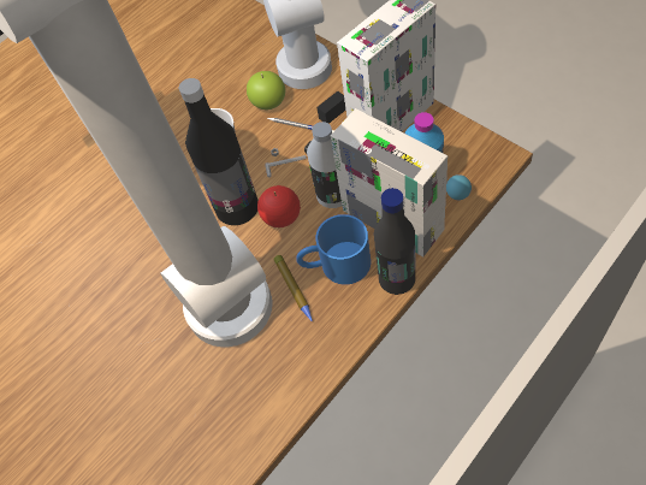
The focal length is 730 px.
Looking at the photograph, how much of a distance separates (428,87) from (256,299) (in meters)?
0.492

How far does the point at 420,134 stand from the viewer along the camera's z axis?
1151mm

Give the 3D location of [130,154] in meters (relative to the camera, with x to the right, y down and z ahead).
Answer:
(-0.207, -0.095, 0.805)

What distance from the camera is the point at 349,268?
112.8cm

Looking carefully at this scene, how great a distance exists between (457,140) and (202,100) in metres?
0.486

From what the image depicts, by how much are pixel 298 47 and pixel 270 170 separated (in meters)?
0.234

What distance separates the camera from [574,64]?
2179 mm

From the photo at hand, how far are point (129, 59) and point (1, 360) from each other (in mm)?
645

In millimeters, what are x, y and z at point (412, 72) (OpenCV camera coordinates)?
(150, -286, 1216)

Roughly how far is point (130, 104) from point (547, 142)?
1539 millimetres

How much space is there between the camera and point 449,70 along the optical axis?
2222 mm

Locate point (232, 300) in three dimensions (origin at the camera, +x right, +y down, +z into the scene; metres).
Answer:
(-0.128, 0.082, 1.057)

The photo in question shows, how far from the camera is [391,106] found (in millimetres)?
1233

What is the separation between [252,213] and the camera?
124.8cm

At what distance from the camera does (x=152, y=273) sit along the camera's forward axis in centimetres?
122.4

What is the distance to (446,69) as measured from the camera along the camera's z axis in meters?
2.225

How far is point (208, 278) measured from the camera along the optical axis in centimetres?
101.6
